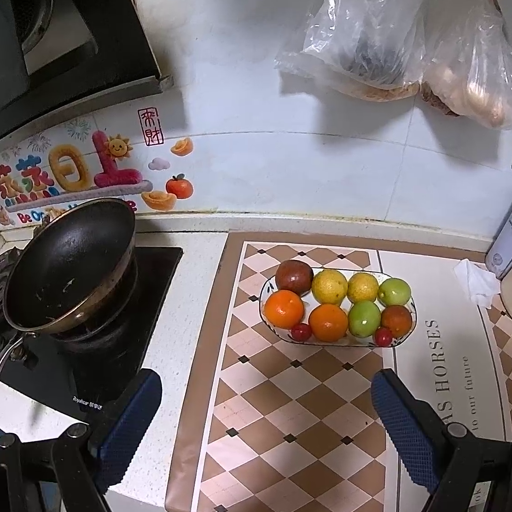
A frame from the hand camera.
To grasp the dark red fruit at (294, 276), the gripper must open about 6cm.
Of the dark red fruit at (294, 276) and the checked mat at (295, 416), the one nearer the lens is the checked mat.
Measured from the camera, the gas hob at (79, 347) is 44cm away.
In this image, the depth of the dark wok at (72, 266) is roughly 49cm.
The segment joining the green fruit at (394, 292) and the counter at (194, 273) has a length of 37cm.
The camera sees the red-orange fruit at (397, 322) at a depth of 40cm.
